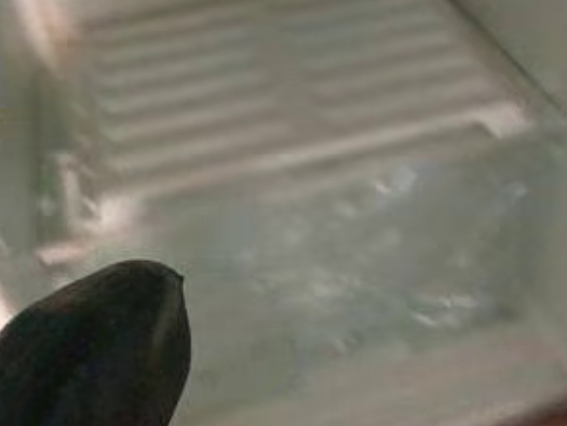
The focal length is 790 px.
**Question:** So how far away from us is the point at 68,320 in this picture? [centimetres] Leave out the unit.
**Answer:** 8.0

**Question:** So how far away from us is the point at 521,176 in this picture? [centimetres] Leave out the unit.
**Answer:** 59.7

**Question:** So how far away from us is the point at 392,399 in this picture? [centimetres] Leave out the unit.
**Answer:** 64.9

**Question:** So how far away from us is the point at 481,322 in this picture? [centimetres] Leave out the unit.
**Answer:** 68.8

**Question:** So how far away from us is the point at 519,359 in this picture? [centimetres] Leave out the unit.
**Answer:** 66.4

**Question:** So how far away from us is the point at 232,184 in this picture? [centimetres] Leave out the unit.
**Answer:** 52.2

